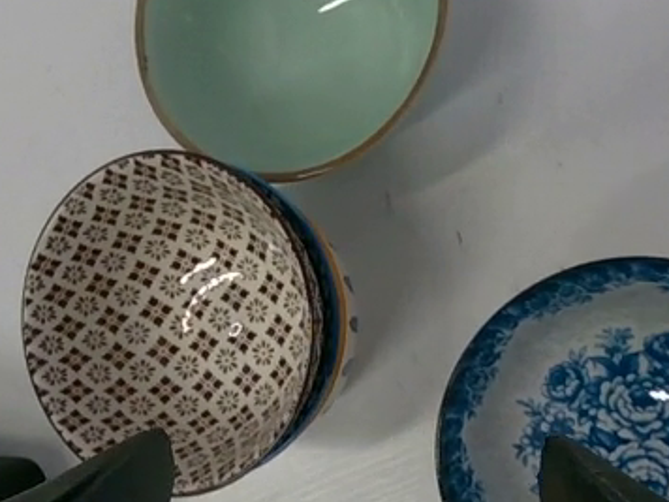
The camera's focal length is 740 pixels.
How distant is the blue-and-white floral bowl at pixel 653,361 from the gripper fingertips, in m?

0.147

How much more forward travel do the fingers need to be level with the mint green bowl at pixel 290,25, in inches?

8.4

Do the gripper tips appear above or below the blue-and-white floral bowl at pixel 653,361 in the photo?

below

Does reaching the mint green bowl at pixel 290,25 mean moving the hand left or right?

left

